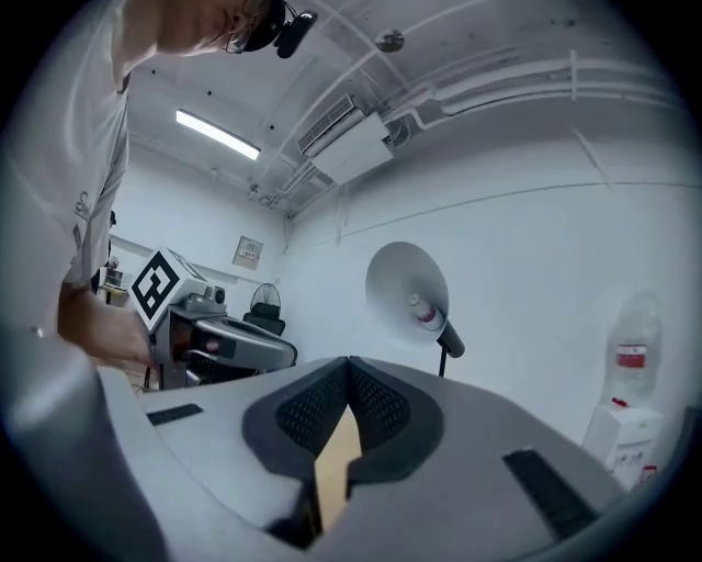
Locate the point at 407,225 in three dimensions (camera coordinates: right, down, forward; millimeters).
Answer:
(502, -474, 1411)

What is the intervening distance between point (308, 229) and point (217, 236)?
1715mm

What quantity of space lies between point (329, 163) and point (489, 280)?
1986 mm

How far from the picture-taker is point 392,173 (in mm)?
1747

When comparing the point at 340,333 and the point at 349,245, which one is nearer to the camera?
the point at 340,333

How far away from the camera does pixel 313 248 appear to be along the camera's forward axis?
2.487 meters

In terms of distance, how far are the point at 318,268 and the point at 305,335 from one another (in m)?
0.898

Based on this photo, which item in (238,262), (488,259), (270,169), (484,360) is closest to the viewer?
(484,360)

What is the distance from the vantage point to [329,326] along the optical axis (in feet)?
5.712

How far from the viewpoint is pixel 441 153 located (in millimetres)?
1328

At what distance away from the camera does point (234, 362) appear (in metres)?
0.127

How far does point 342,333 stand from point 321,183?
2.313 meters

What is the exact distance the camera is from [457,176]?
3.797 ft

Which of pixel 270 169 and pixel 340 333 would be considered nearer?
pixel 340 333

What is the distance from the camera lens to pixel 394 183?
1679mm

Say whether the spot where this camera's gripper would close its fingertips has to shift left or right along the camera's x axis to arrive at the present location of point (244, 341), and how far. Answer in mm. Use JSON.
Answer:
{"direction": "left", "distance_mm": 95}

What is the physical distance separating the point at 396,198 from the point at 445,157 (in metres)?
0.658

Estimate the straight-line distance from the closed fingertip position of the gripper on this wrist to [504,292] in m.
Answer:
1.132

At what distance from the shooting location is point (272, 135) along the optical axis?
166.6 centimetres

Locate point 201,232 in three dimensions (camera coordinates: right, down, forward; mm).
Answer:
(-2667, -814, 2273)

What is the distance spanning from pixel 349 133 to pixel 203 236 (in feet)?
9.391

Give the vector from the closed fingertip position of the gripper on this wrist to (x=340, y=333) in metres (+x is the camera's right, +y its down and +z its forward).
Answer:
(-0.106, 0.498, 1.497)

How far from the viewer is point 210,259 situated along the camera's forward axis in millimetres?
2377

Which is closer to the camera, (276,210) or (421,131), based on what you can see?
(421,131)

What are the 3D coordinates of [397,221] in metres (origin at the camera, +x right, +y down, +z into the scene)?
(0.438, -0.545, 1.504)

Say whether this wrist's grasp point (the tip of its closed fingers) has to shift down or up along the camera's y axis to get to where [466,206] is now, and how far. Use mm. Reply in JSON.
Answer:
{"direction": "up", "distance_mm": 599}

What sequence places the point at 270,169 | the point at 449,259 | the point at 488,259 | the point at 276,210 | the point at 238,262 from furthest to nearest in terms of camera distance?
the point at 276,210 → the point at 238,262 → the point at 270,169 → the point at 449,259 → the point at 488,259
